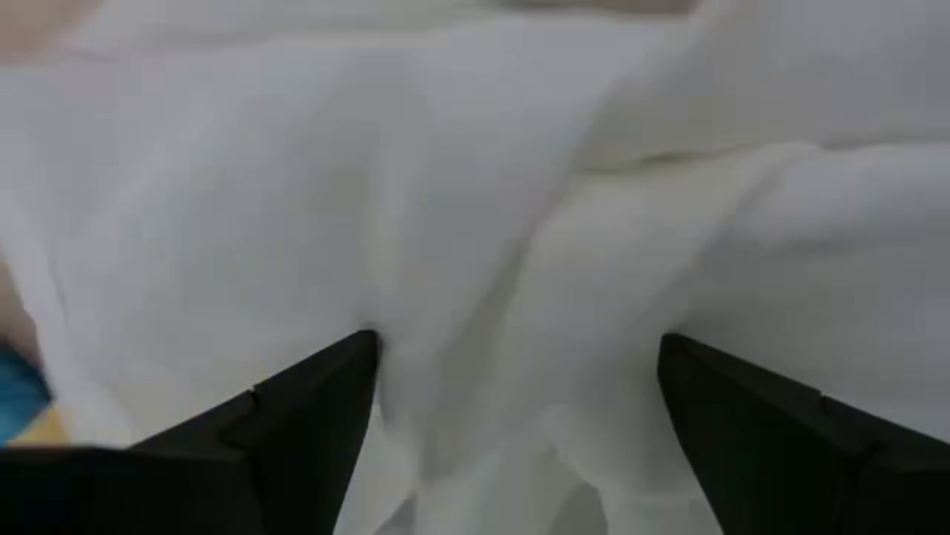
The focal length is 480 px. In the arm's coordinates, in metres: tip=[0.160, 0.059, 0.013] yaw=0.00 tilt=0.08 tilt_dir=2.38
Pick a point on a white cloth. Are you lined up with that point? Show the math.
White cloth: pixel (447, 373)
Spot straight below the gripper: (521, 352)
Error right in the picture ≈ -0.017 m
Error up in the picture ≈ -0.008 m
Picture right, in the arm's axes = (cos(yaw), sin(yaw)) = (cos(0.00), sin(0.00)) = (1.000, 0.000)
Picture up, in the arm's axes = (-sin(yaw), cos(yaw)) = (0.000, 1.000)
Move = error right × picture right + error up × picture up = -0.017 × (1.000, 0.000) + (-0.008) × (0.000, 1.000) = (-0.017, -0.008) m
New position = tip + move = (0.160, 0.059) + (-0.017, -0.008) = (0.143, 0.051) m
Length of the move = √((-0.017)² + (-0.008)²) = 0.019 m
Lined up (within 0.02 m)? 0.019 < 0.02, so yes
